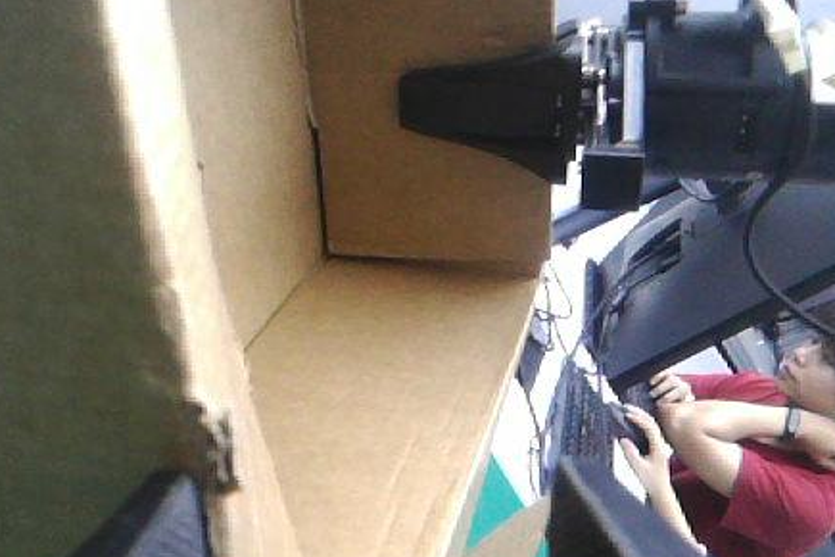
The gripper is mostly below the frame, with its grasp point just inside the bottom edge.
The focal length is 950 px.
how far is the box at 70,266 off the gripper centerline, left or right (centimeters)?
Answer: left 3.5 centimeters
